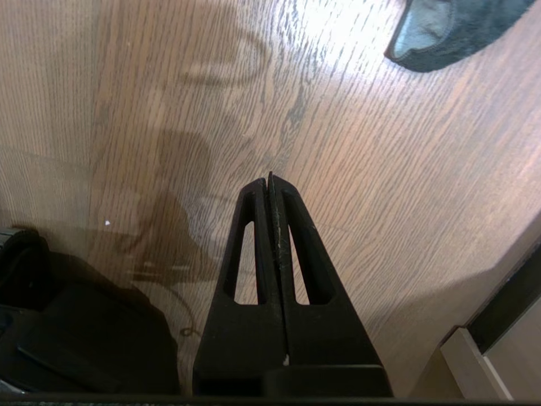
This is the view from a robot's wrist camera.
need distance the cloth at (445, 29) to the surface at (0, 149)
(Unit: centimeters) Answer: 56.3cm
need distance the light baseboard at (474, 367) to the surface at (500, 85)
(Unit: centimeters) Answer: 41.5cm
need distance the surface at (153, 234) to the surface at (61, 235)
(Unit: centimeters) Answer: 14.4cm
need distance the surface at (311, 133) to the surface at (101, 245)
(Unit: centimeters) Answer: 35.5cm
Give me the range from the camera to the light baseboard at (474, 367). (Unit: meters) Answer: 0.582m
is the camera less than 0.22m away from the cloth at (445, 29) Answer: No
